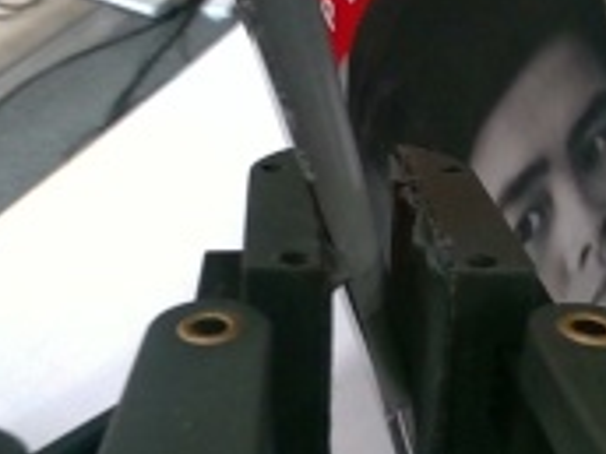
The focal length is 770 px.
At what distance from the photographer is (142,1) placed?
77.30 inches

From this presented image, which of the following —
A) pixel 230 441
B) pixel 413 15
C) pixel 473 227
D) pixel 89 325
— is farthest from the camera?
pixel 89 325

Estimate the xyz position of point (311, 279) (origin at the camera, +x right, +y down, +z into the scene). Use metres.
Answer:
(0.001, 0.006, 0.082)

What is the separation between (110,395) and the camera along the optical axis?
35.8cm

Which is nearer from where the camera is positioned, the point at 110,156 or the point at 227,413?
the point at 227,413

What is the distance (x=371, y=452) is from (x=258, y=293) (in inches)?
9.68

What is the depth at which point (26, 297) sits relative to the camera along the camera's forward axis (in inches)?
16.28

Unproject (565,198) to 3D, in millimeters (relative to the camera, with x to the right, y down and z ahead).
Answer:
(69, -7, 201)

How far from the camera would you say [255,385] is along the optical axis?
0.218 ft

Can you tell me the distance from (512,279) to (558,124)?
12.3cm

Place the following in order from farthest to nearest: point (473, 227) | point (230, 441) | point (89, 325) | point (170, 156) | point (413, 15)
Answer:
point (170, 156) > point (89, 325) > point (413, 15) > point (473, 227) > point (230, 441)

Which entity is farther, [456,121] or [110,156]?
[110,156]

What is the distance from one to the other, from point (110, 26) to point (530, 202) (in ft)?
6.279

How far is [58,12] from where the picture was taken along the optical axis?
6.768 ft

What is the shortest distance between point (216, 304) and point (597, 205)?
16.1 cm

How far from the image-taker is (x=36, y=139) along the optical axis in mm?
1686

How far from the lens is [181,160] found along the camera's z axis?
0.468 m

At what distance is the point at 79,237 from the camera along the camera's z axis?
0.438 metres

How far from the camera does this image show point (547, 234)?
0.199 meters

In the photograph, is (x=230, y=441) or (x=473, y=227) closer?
(x=230, y=441)

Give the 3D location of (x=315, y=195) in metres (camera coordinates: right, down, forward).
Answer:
(0.002, -0.004, 0.096)

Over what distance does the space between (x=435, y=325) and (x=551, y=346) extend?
0.019m

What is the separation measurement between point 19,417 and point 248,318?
321mm
